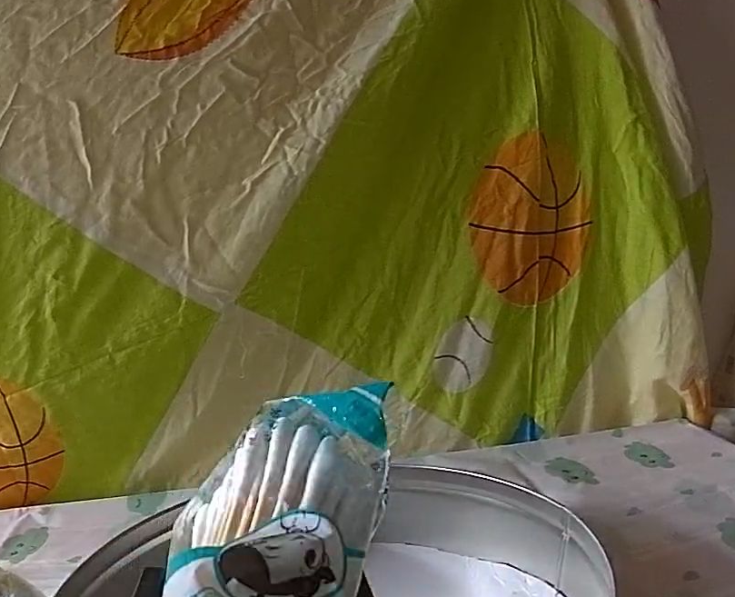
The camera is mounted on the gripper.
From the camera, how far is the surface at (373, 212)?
50.2 cm.
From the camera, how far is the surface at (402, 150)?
50.0 cm.
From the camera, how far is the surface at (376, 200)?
50.0 cm.
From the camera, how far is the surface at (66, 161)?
42.7 cm.
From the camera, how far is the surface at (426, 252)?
51.8 cm.
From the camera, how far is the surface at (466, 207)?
51.9 cm.
